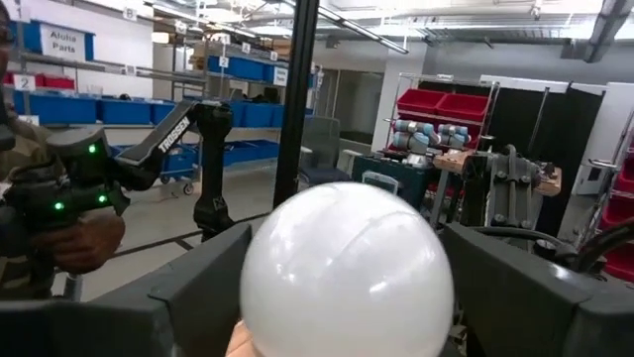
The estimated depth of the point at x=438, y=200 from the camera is 2.3 meters.
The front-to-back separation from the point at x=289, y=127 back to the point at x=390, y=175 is 1.8 meters.
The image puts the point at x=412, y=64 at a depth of 4.9 meters.
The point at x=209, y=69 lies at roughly 3.2 meters from the camera.
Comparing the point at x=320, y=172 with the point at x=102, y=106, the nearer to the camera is the point at x=102, y=106.
